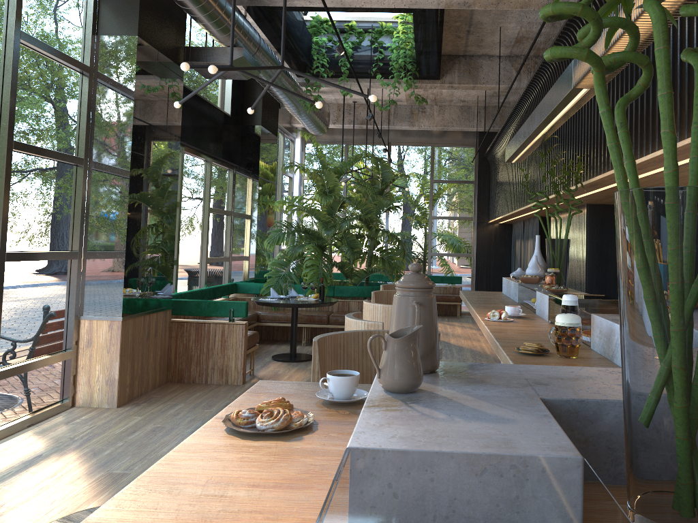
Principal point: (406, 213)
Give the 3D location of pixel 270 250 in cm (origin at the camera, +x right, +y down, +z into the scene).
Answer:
(-229, 63, 1014)

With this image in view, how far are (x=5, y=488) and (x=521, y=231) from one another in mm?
9244

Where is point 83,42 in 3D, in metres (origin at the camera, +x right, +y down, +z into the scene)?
(-2.85, -1.50, 5.33)

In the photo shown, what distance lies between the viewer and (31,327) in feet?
15.6

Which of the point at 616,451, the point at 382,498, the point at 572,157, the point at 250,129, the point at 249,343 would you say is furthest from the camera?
the point at 250,129

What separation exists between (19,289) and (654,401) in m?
4.96

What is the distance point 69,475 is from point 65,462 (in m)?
0.25

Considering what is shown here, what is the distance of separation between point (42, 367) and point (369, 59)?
234 inches

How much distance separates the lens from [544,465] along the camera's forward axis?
0.76 metres

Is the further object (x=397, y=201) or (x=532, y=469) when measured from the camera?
(x=397, y=201)

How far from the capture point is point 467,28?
819cm

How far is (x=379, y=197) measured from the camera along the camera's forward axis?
31.4 ft

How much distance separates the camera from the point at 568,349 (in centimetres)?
236

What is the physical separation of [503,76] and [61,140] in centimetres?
628

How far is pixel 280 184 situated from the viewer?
12323 millimetres

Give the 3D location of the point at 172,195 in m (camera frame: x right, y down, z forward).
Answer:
(-2.41, -0.19, 6.24)

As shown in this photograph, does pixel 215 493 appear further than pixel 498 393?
No

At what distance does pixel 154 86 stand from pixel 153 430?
123 inches

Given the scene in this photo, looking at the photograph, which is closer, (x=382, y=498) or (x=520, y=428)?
(x=382, y=498)

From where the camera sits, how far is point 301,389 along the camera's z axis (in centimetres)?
174

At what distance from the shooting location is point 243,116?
30.8ft

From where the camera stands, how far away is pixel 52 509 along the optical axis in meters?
3.26

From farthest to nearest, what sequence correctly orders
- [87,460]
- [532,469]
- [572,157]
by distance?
1. [572,157]
2. [87,460]
3. [532,469]
